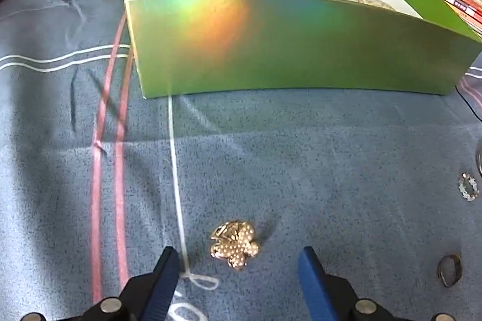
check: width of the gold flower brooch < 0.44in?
no
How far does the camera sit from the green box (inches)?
5.8in
